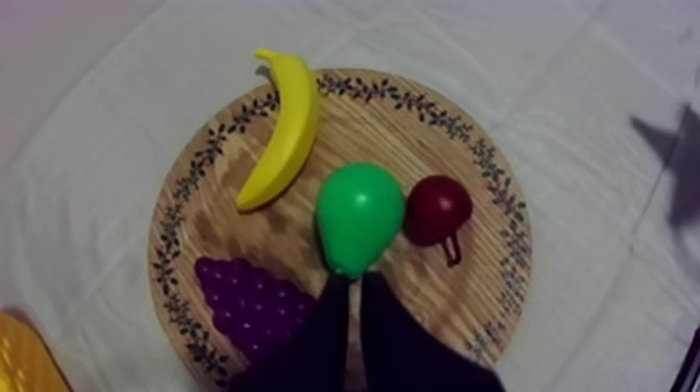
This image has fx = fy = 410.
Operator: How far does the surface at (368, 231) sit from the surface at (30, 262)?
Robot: Approximately 37.3 cm.
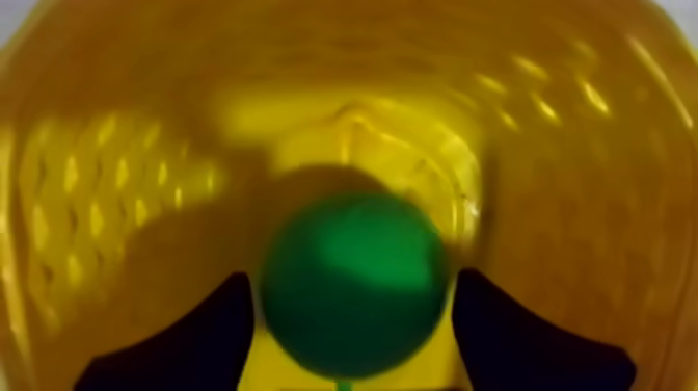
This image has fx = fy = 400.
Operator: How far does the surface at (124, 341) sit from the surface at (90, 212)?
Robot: Approximately 5.5 cm.
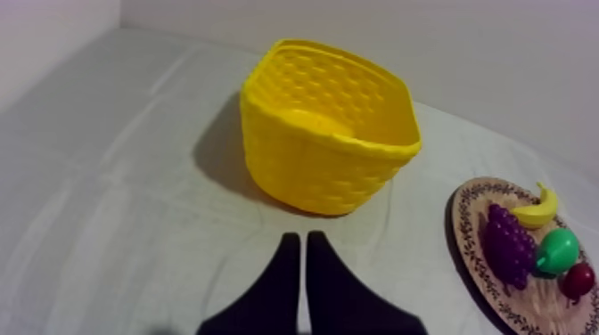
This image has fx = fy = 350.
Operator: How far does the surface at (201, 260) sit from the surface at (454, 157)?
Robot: Approximately 47.3 cm.
